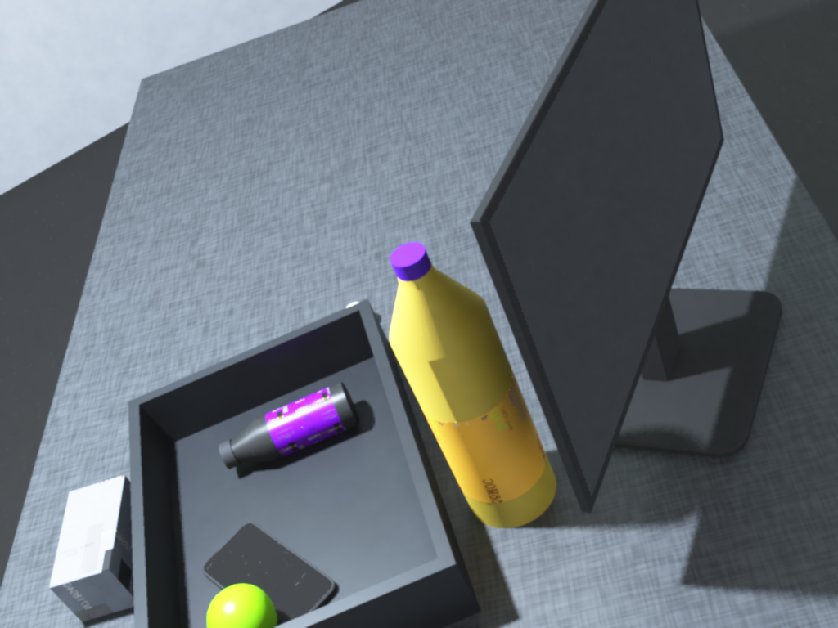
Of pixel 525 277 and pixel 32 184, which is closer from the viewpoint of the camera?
pixel 525 277

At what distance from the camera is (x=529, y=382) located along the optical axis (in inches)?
46.42

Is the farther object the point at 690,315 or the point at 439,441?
the point at 690,315

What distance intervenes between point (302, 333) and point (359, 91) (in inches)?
26.33

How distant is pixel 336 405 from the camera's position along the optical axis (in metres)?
1.183

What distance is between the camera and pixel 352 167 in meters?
1.627

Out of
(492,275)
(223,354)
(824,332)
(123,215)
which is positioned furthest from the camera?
(123,215)

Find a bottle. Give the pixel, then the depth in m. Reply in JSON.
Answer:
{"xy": [469, 392], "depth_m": 0.928}

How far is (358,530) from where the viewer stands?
110.3cm

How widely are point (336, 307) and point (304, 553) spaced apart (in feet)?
1.238

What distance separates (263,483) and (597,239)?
0.502 meters

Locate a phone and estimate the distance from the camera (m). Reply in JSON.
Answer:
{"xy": [270, 572], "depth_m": 1.089}

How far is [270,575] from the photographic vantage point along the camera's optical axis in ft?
3.567

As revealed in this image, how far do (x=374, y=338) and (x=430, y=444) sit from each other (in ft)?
0.433

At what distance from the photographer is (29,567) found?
1.227 m

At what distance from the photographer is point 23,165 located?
3.760 metres

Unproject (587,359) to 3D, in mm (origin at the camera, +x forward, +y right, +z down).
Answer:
(882, 135, 36)

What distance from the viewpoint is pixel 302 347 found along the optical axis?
4.129 ft

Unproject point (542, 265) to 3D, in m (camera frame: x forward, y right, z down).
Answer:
(0.797, 0.089, -0.035)
